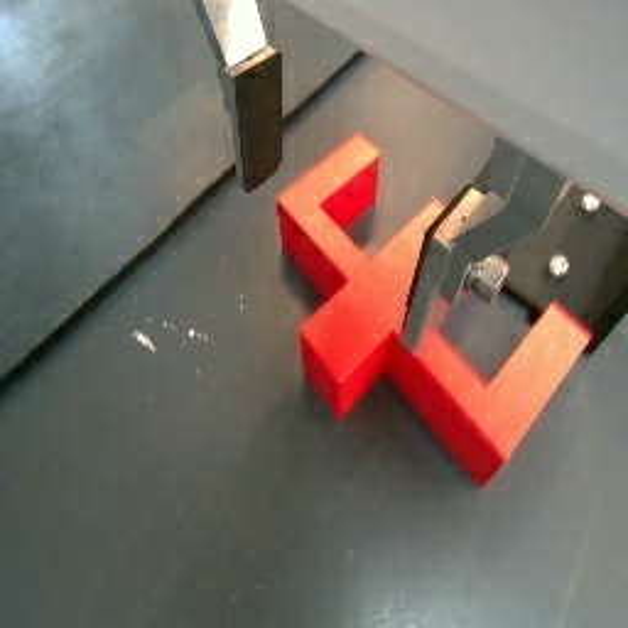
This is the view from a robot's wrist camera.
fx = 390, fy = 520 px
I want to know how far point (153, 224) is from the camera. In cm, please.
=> ~24.8 cm.
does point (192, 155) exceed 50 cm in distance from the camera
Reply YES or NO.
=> NO.
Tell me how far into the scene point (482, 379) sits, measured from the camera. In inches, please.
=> ~8.0 in.
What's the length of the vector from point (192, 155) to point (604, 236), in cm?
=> ~26.5 cm.
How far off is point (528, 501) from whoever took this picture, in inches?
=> ~6.9 in.
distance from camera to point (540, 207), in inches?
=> ~3.3 in.
